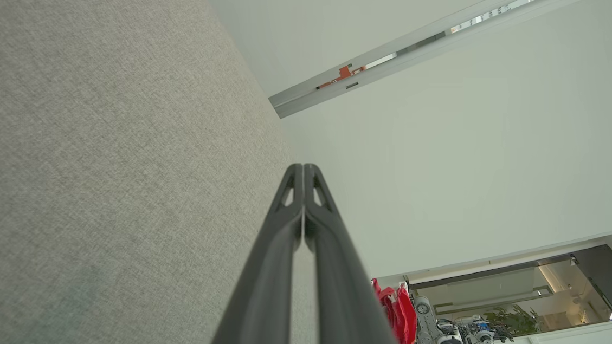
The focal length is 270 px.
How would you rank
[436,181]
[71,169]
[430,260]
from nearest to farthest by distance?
[71,169] < [436,181] < [430,260]

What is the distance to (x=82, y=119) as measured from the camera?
0.495 feet

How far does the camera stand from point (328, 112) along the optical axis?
781 mm

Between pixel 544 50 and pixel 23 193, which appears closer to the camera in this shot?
pixel 23 193

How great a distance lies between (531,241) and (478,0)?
978 millimetres

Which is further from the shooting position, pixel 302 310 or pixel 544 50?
pixel 544 50

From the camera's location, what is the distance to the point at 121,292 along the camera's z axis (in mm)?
150

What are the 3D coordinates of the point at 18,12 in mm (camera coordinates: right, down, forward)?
(-166, -92, 130)

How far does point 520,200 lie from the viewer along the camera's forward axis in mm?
946

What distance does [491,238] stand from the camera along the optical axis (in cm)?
107.8

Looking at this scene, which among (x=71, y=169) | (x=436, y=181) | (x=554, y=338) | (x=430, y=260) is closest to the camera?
(x=71, y=169)

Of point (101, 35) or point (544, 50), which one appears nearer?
point (101, 35)

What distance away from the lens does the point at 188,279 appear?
0.19 metres

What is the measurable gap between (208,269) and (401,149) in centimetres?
75.2

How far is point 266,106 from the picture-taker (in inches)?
16.18

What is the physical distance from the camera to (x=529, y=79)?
0.68 metres

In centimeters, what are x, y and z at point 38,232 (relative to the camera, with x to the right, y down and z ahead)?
(-13.4, 3.1, 12.2)

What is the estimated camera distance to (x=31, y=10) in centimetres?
13.7

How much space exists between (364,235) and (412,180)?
340 mm

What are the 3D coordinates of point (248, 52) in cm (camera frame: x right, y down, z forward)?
(-15.3, -32.2, 68.4)

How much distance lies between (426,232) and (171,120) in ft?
3.57

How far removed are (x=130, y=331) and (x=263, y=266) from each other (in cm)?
14.7

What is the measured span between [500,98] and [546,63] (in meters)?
0.12
